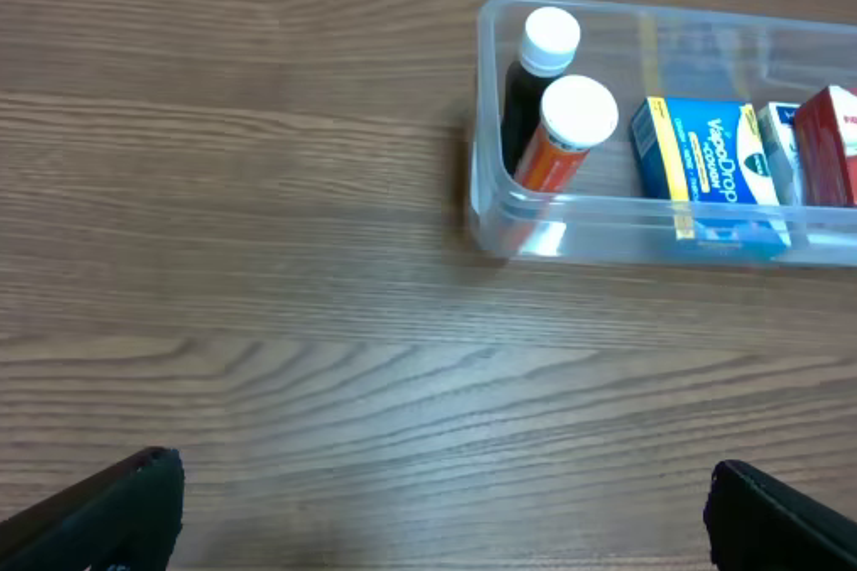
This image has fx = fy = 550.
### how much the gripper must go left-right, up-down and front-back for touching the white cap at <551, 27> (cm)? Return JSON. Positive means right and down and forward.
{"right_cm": 5.6, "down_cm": -6.7, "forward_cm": 24.1}

